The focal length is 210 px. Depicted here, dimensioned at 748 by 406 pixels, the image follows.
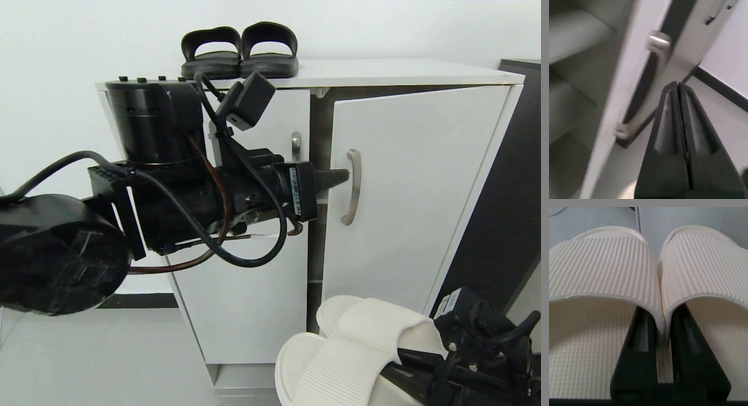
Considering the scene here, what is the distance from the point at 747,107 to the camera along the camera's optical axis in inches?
47.06

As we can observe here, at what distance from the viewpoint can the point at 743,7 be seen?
1.01 metres

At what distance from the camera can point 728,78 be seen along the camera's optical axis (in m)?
1.23

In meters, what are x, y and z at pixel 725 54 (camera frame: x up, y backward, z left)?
(0.252, -1.174, -0.435)

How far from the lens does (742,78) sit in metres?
1.20

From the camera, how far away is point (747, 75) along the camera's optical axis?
1183 millimetres

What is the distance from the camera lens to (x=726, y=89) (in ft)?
4.04

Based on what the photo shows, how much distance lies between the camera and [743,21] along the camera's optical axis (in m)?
1.05

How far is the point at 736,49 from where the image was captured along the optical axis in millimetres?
1139

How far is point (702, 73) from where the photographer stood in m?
1.25
